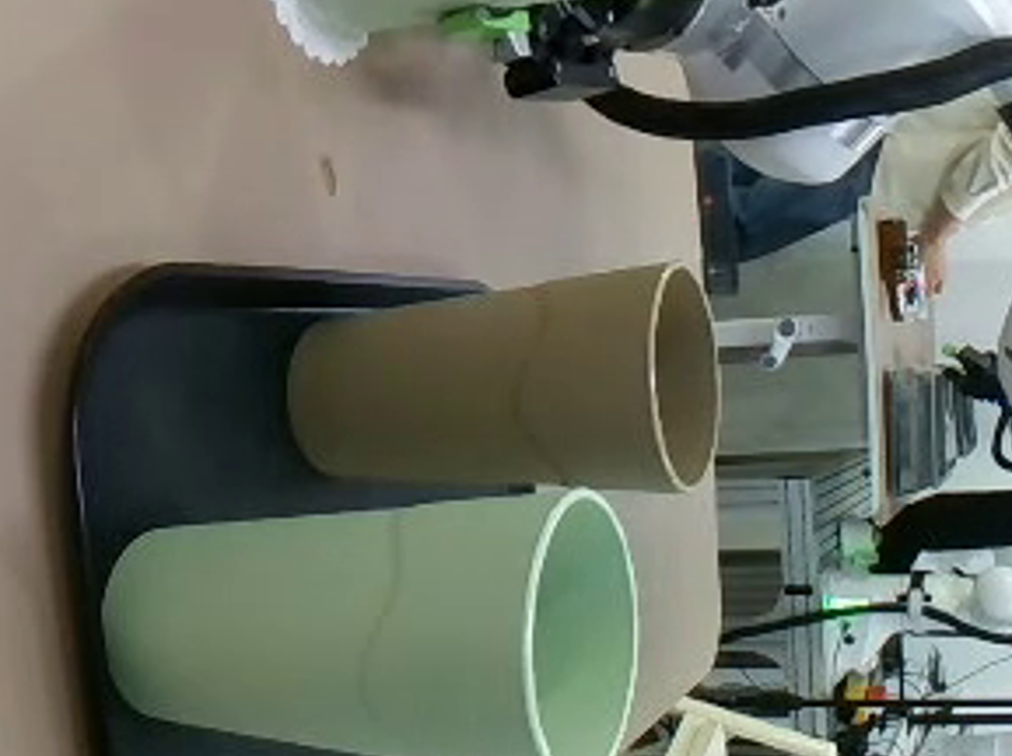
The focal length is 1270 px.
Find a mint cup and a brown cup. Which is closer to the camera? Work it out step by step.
Mint cup: at (460, 638), depth ≈ 31.7 cm
Brown cup: at (569, 379), depth ≈ 42.4 cm
Comparison: 31.7 < 42.4
Closer to the camera: mint cup
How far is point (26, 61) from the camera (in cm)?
34.4
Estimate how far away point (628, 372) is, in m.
0.418
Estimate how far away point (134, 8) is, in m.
0.394
